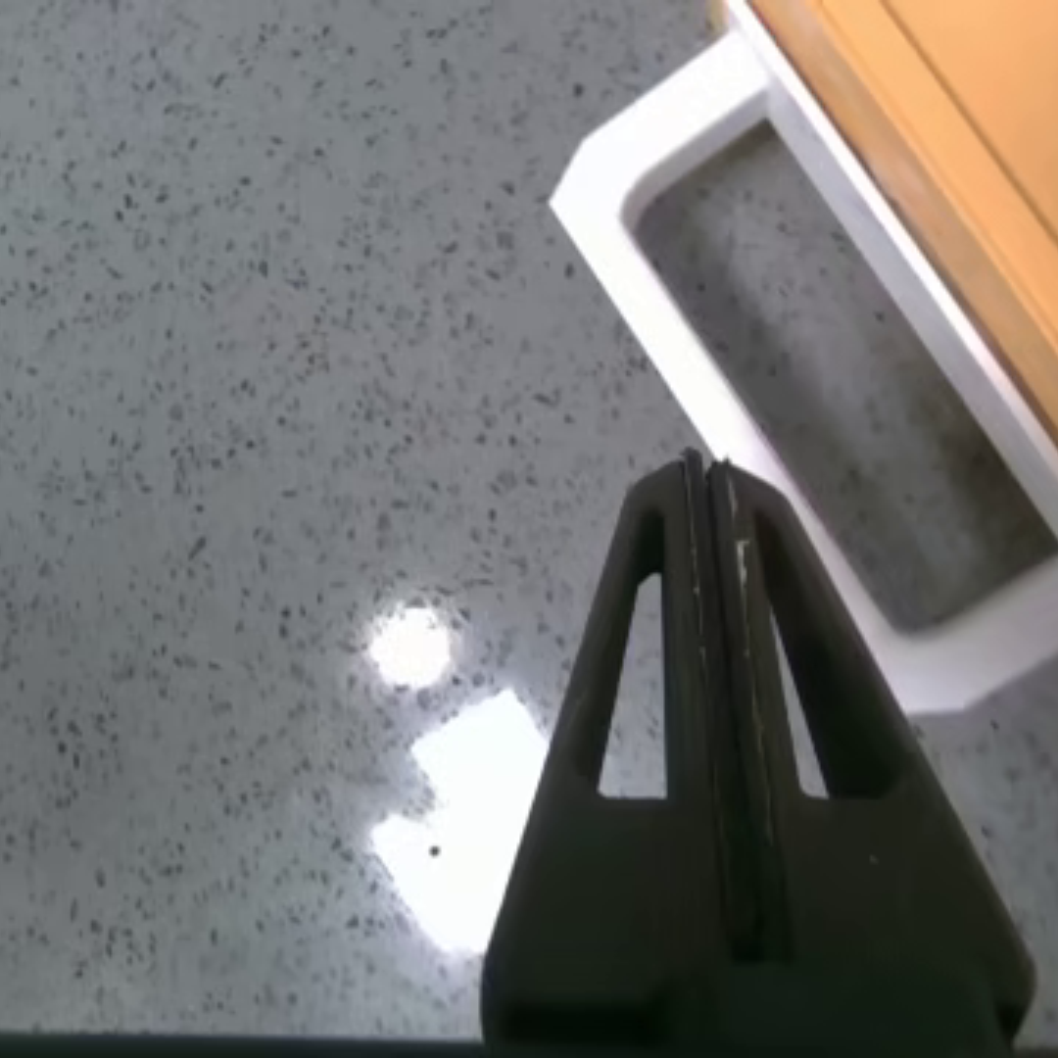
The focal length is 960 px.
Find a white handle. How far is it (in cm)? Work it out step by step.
Pixel: (944, 662)
Opposite edges: (639, 100), (1036, 666)
Apparent size = sqrt((1036 - 639)^2 + (666 - 100)^2) = 691 px
Actual size: about 14.4 cm
Distance = focal length * actual size / apparent size = 960 * 14.4 / 691 = 20.0 cm
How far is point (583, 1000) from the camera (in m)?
0.062
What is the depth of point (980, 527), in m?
0.235
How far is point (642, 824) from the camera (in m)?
0.073
